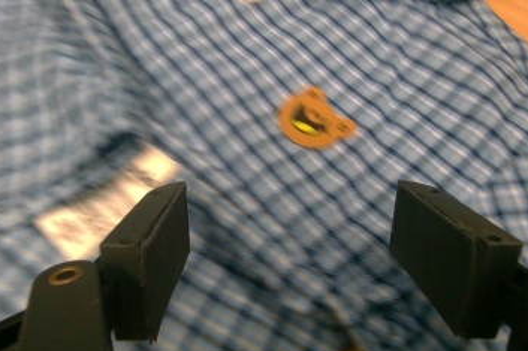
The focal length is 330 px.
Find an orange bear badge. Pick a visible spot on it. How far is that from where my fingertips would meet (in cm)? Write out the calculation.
Where the fingertips would meet: at (285, 198), depth ~ 11.2 cm
Orange bear badge: at (313, 118), depth ~ 14.0 cm
Ahead = object depth - fingertip depth = 14.0 - 11.2 = 2.8 cm
Right of the fingertips ~ 1.4 cm
Down from the fingertips ~ -3.2 cm
Distance = sqrt(ahead**2 + right**2 + down**2) = sqrt(2.8**2 + 1.4**2 + (-3.2)**2) = 4.5 cm
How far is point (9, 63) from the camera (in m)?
0.15
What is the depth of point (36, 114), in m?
0.14
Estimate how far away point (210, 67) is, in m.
0.15
